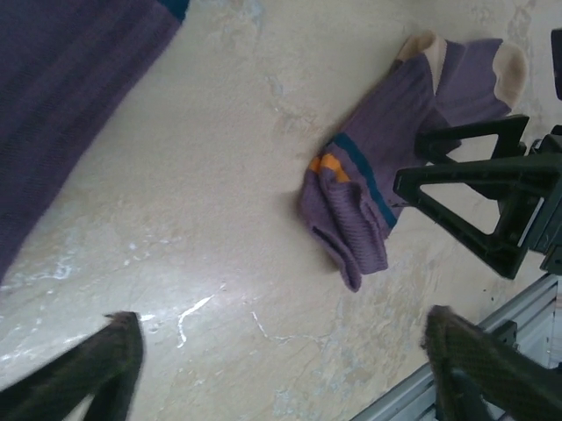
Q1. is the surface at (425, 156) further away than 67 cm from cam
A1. No

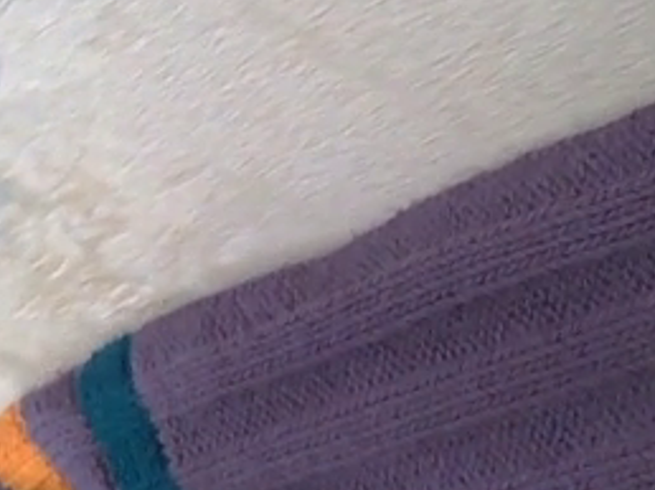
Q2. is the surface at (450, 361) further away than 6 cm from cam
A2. Yes

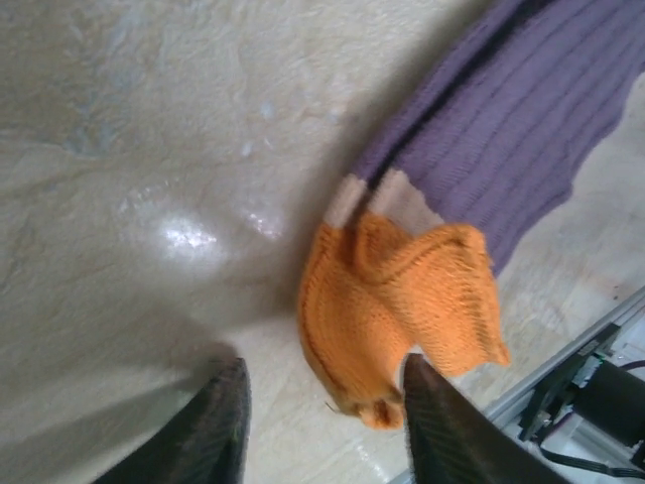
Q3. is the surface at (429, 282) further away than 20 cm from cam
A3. No

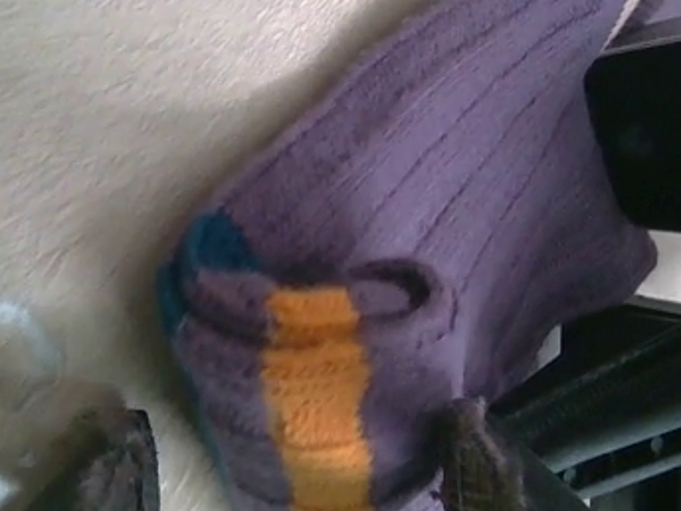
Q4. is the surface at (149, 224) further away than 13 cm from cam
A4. No

